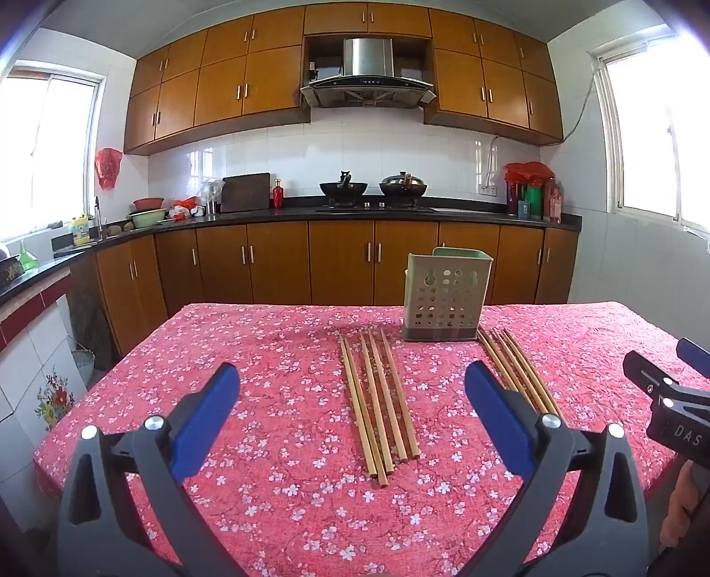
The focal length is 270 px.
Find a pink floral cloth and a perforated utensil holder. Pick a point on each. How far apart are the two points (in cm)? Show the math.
Pink floral cloth: pixel (284, 492), depth ≈ 17.5 cm
Perforated utensil holder: pixel (447, 283), depth ≈ 38.8 cm
Difference in the image plane ≈ 26.4 cm
Depth difference = 38.8 − 17.5 = 21.3 cm
Total distance = √(difference in the image plane² + depth difference²) = √(26.4² + 21.3²) = 33.9 cm
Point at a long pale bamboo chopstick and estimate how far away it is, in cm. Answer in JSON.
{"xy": [388, 351], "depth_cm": 38.6}
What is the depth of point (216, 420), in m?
0.083
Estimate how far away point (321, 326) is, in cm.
47.0
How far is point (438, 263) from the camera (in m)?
0.376
